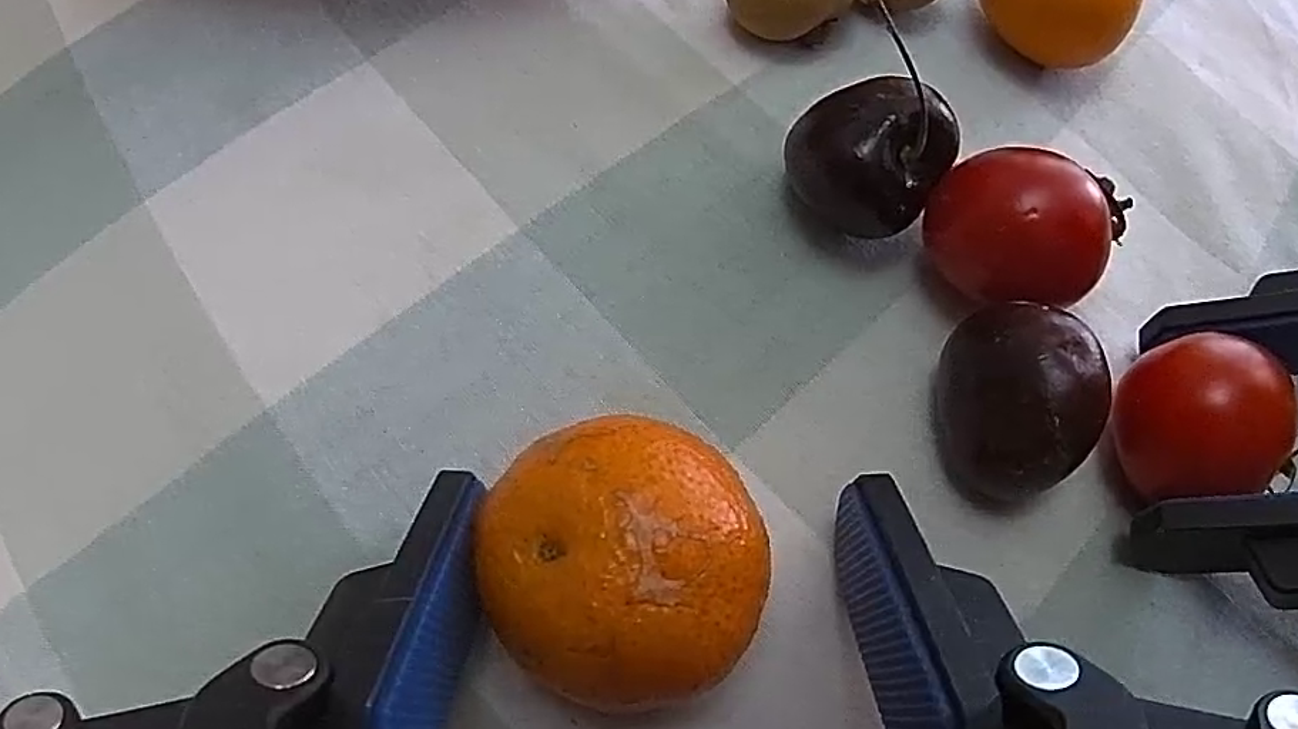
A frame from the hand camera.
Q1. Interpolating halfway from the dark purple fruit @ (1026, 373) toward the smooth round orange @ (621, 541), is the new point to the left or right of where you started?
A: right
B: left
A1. B

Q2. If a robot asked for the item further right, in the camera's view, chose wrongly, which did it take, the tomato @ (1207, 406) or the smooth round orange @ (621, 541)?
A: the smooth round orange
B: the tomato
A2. A

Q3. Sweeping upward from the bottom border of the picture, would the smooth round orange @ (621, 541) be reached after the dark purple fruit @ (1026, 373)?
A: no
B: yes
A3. A

